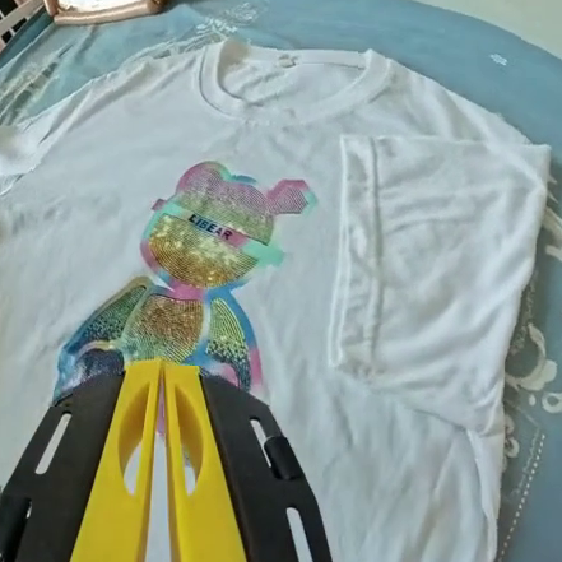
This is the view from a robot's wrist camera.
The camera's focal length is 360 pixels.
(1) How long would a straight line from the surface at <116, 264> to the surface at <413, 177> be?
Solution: Somewhere around 26.9 cm.
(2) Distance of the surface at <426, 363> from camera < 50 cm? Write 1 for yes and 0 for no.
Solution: 1
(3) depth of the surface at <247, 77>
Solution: 41.1 cm from the camera.
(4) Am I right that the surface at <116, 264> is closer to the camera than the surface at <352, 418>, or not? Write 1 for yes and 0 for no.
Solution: 0
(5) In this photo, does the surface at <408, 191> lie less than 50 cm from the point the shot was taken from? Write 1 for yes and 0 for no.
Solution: 1
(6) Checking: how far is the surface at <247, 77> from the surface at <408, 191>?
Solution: About 24.0 cm, straight-line.
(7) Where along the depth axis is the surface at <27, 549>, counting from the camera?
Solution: I'd say 3.9 cm.
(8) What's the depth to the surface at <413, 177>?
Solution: Roughly 31.3 cm from the viewpoint.
